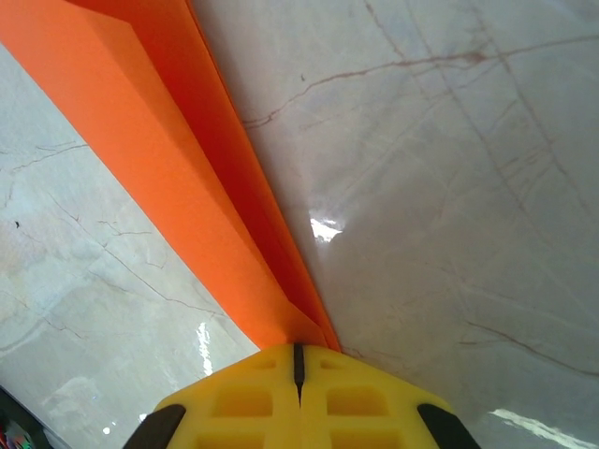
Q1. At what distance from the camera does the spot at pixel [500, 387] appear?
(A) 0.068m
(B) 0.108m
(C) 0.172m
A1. A

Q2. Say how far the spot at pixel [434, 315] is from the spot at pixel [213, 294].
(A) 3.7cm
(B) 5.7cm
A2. B

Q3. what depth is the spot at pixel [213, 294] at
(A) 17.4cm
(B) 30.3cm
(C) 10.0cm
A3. C

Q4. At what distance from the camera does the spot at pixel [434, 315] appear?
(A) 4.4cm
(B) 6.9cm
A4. B

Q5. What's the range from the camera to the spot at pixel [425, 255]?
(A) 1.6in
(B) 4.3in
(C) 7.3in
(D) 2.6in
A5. D

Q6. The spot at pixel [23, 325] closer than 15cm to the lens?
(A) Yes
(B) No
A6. B

